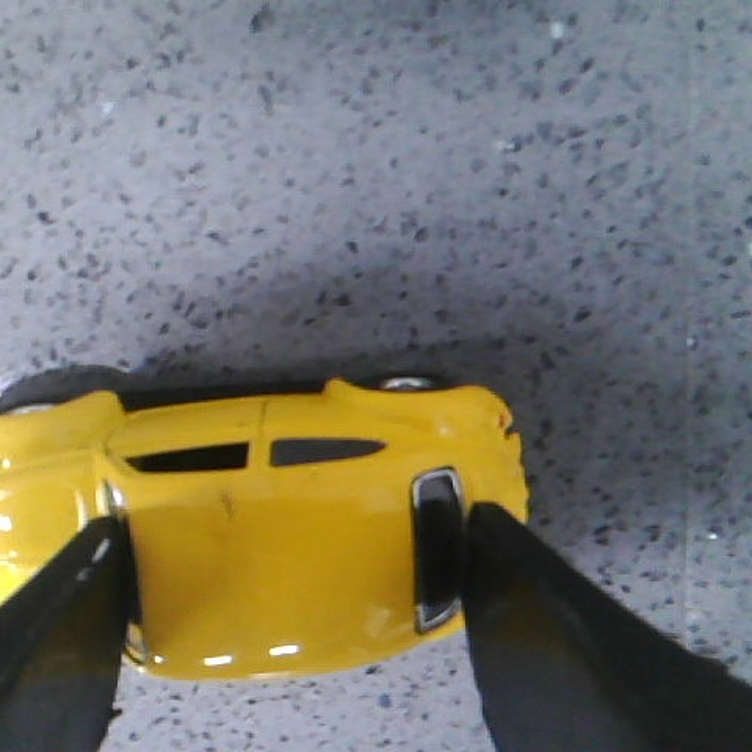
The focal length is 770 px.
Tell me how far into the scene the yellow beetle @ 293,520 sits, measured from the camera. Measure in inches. 4 inches
